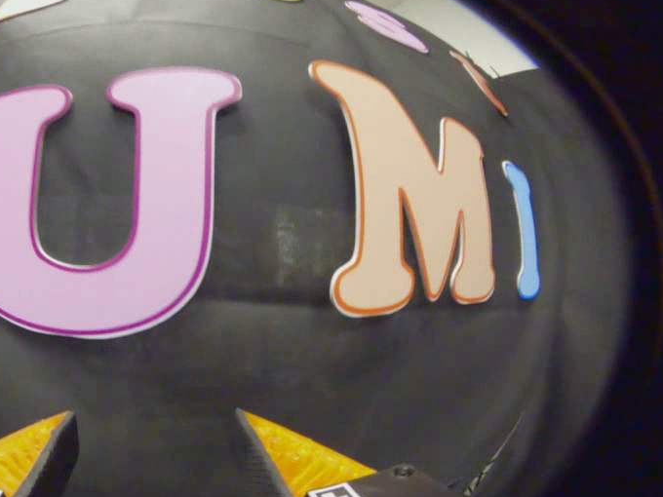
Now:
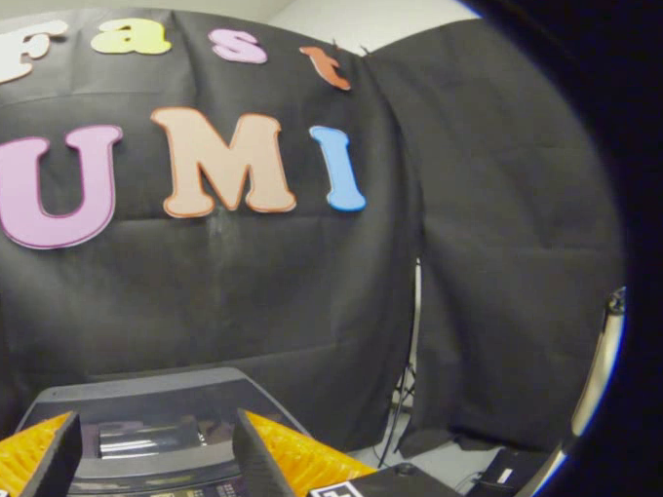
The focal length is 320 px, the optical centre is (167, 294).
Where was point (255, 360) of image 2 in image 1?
hidden
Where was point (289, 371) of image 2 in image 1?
hidden
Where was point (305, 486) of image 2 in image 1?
on the gripper
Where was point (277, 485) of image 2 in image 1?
on the gripper
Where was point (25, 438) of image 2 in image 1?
on the gripper
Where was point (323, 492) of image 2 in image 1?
on the gripper
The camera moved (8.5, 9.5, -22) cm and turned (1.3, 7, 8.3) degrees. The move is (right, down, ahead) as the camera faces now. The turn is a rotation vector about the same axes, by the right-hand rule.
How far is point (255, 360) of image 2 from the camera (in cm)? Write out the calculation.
In image 1: hidden, so can't triangulate
Depth ≈ 71.5 cm
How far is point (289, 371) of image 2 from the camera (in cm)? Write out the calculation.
In image 1: hidden, so can't triangulate
Depth ≈ 72.9 cm
